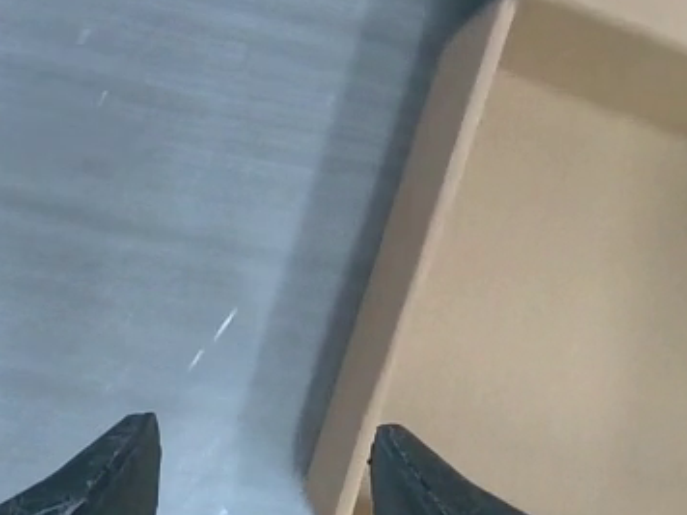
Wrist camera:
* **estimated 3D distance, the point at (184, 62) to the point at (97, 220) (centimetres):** 7
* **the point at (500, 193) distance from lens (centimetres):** 31
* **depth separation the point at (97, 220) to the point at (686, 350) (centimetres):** 6
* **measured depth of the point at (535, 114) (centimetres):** 31
